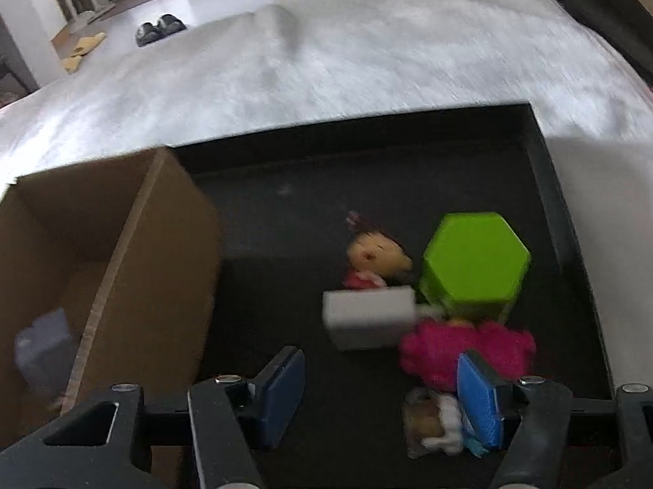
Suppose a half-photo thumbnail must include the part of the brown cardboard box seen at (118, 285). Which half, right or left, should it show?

left

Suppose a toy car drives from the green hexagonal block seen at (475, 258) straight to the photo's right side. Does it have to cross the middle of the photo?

no

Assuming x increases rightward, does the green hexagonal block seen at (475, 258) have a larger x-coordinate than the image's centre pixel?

yes

